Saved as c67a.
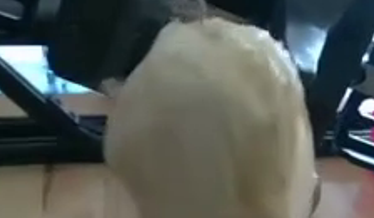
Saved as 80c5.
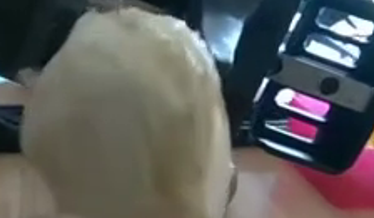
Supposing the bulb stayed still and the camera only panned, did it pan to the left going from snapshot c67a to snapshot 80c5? No.
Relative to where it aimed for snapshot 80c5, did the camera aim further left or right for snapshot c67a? Left.
